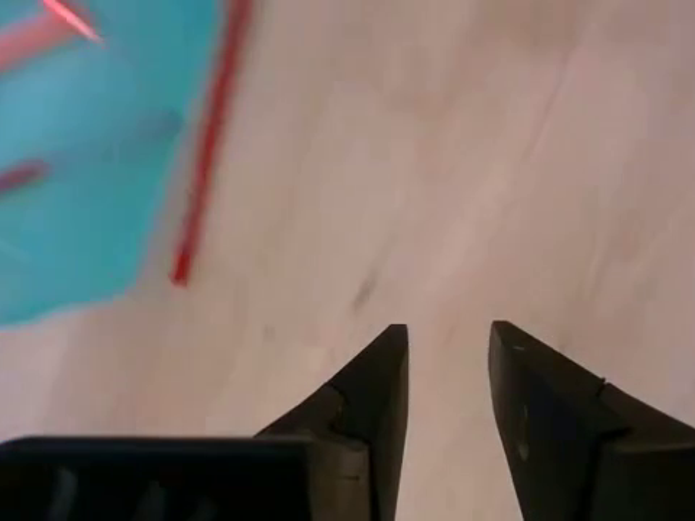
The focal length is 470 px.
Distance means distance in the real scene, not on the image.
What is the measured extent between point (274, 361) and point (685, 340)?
0.176 meters

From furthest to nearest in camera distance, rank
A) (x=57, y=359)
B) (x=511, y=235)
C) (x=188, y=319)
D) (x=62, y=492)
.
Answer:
(x=57, y=359), (x=188, y=319), (x=511, y=235), (x=62, y=492)

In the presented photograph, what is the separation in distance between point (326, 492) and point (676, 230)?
184 millimetres

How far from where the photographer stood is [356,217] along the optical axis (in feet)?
0.700

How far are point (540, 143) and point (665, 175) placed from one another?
0.049 m

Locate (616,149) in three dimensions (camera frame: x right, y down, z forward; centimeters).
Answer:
(10.6, -4.4, 17.5)

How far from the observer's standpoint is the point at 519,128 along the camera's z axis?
18.9 centimetres

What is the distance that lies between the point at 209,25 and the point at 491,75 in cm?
14.3

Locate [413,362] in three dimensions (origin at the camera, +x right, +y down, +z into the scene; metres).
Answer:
(0.029, 0.045, 0.204)

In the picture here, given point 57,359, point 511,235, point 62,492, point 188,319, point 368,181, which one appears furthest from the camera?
point 57,359

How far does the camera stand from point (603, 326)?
0.177 metres

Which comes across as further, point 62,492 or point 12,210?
point 12,210

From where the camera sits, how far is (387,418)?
0.229 feet

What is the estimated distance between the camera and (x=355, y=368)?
0.080 m

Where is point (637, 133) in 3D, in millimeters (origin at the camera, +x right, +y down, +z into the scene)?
(114, -50, 173)

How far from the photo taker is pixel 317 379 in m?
0.220

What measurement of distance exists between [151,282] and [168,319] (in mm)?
21

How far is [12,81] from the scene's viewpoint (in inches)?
11.18

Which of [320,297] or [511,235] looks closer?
[511,235]

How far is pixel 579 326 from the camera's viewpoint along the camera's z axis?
180 mm

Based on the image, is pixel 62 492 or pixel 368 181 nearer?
pixel 62 492

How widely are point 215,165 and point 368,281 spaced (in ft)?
0.320

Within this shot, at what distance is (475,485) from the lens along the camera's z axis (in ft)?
0.640
